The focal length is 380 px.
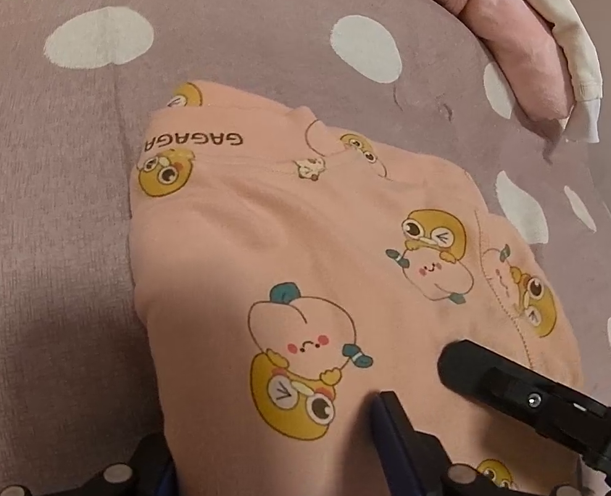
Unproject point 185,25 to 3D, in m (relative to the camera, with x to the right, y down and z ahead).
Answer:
(-0.073, -0.144, 0.203)

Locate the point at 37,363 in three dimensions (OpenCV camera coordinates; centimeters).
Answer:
(-8.2, 3.2, 9.0)

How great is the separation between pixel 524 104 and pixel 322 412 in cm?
44.3

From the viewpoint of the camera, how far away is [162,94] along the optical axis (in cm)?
17.0

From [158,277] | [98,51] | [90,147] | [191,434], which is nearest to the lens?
[191,434]

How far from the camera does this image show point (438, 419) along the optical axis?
114mm

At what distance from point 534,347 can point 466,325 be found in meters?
0.045

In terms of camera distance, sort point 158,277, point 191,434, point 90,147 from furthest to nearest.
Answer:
point 90,147, point 158,277, point 191,434

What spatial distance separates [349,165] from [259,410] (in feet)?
0.336

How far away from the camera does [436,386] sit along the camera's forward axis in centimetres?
12.1

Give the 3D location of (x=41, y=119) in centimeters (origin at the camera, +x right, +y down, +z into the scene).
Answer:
(-11.7, -6.4, 13.5)

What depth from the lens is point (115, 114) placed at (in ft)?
0.500

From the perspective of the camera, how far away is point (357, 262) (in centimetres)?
13.1

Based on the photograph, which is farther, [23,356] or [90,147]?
[90,147]

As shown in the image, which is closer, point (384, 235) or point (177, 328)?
point (177, 328)

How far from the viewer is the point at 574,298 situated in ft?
0.825

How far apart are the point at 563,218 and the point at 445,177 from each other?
228mm

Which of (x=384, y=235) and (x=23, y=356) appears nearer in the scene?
(x=23, y=356)

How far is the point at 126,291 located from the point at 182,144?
53 millimetres

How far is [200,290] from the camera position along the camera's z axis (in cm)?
10.1

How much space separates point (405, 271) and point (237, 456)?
9.2cm

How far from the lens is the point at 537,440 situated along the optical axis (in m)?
0.120

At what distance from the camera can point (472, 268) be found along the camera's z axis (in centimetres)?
15.8
